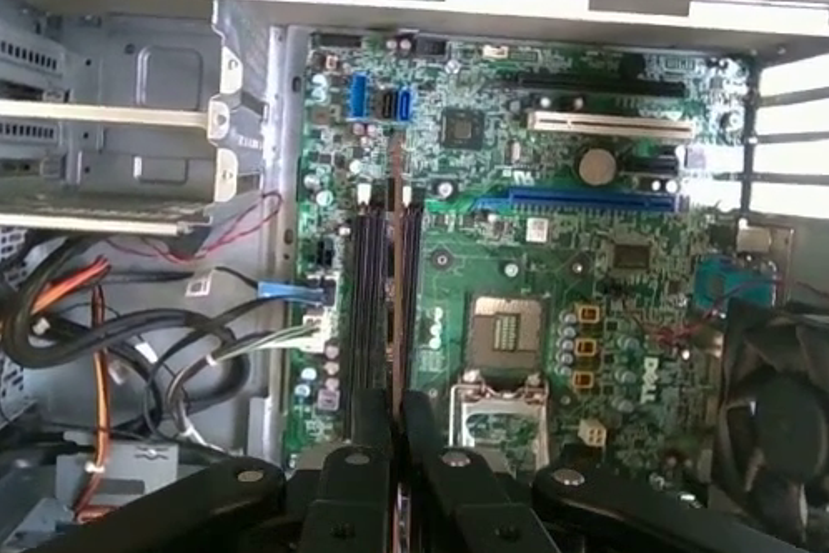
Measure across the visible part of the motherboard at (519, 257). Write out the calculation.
Actual size ≈ 22.9 cm
Endpoints: (299, 245), (720, 268)
Size in the image = √((720 - 299)² + (268 - 245)²) = 422 px
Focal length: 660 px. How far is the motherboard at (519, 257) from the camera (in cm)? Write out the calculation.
Distance = focal length · actual size / size in the image = 660 · 22.9 / 422 = 35.8 cm
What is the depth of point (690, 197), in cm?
36.0
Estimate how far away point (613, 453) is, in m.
0.37
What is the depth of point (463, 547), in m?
0.09
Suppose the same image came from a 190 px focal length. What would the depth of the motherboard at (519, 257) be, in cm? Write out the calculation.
Distance = focal length · actual size / size in the image = 190 · 22.9 / 422 = 10.3 cm
